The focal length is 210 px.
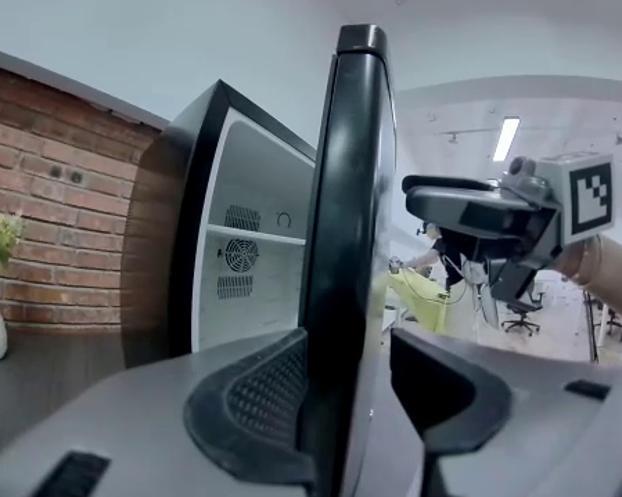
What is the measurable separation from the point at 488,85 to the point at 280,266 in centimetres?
151.0

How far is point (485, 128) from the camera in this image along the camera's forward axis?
2.106 metres

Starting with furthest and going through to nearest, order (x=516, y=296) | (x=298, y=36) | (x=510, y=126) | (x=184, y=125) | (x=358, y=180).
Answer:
(x=510, y=126) → (x=298, y=36) → (x=184, y=125) → (x=516, y=296) → (x=358, y=180)

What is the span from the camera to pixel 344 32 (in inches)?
3.45

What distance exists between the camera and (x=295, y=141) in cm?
26.1

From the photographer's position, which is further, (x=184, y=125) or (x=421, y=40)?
(x=421, y=40)

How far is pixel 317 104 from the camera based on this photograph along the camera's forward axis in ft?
3.657

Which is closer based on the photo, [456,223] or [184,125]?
[456,223]

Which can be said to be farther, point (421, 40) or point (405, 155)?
point (405, 155)

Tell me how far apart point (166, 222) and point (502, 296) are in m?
0.335

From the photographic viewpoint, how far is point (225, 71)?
0.658 metres

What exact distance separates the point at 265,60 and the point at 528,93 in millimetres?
1564

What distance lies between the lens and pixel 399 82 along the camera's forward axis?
1.034 metres

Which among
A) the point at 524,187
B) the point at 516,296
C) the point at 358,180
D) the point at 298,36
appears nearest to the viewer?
the point at 358,180

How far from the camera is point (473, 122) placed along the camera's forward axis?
2.095 metres

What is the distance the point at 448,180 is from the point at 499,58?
4.789 feet

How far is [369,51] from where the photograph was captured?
0.087m

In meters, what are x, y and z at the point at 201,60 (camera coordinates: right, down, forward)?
(-0.442, -0.673, 0.575)

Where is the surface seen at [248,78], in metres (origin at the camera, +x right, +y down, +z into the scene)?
(-0.303, -0.726, 0.744)

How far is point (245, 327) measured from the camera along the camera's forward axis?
0.488 m

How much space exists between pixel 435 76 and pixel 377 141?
1.462m

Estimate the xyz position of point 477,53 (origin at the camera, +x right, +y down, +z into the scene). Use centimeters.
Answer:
(97.2, -120.5, 70.0)

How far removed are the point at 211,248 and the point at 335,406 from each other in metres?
0.375
